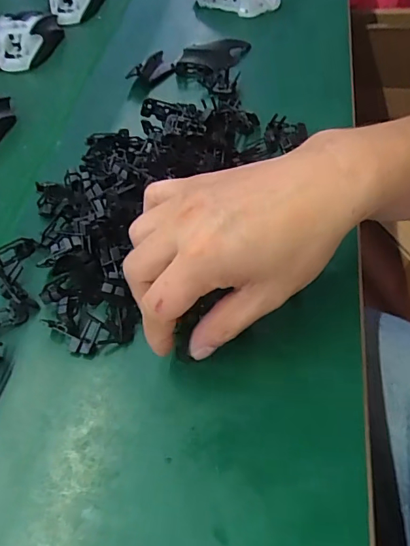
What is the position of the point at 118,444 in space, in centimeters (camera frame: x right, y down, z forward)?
(-5.6, 11.1, 29.2)

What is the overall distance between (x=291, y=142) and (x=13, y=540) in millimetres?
385

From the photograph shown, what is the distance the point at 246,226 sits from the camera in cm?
24.6

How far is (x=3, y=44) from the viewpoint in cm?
53.4

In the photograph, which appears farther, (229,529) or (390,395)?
(390,395)

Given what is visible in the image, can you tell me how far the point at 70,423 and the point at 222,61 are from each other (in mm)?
422

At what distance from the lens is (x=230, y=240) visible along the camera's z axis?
0.24 meters

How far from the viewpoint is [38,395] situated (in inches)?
12.20

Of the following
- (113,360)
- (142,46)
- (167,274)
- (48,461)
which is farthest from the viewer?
(142,46)

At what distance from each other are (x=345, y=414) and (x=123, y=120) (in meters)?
0.35

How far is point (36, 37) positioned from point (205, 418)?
0.48 metres

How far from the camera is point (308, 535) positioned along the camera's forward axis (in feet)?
0.86

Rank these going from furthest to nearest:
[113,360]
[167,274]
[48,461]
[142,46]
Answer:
[142,46], [113,360], [48,461], [167,274]

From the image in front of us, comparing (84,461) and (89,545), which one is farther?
(84,461)

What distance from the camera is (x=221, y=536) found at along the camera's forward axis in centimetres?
26.3

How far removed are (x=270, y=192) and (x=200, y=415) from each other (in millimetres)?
154

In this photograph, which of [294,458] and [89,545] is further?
[294,458]

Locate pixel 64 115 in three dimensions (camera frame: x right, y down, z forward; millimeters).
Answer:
(-155, -174, 493)

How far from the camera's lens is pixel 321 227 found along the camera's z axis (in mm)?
251

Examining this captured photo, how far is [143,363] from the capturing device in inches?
12.68

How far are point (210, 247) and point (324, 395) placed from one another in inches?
5.47

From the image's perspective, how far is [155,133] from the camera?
1.396ft

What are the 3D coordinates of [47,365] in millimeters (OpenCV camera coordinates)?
(-113, 67, 322)
